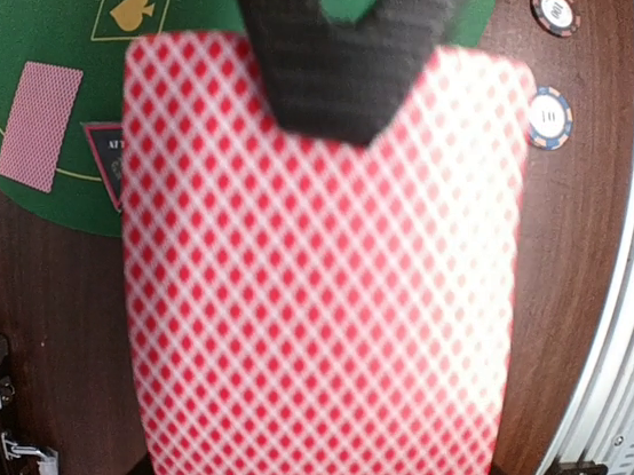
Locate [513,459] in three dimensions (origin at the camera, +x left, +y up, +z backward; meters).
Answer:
(-0.156, -0.173, -0.241)

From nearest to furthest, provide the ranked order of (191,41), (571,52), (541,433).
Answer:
(191,41) → (571,52) → (541,433)

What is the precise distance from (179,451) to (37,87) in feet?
0.923

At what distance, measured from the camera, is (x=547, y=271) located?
0.224 meters

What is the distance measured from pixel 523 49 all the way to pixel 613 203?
123mm

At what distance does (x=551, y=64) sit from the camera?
20.8 cm

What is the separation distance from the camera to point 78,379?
243 millimetres

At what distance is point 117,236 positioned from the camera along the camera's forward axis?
0.227 m

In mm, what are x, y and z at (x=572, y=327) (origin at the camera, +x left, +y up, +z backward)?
(-182, -63, -228)

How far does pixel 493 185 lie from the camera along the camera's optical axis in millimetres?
52

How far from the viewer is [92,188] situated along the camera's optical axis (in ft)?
0.733

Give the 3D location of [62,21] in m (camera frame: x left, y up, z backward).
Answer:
(0.186, 0.160, -0.210)

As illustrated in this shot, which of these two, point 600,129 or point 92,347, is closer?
point 600,129

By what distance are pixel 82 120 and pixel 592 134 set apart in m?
0.345

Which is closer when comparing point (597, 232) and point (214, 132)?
point (214, 132)

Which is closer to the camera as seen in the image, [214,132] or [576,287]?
[214,132]

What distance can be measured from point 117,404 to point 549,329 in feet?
1.045

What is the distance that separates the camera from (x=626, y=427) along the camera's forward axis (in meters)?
0.232

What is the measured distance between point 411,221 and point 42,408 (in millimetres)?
348

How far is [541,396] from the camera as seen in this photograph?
0.234 meters

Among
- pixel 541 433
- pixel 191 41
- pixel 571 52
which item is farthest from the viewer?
pixel 541 433

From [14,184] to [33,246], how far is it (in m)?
0.050

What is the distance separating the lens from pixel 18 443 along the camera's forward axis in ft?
0.767
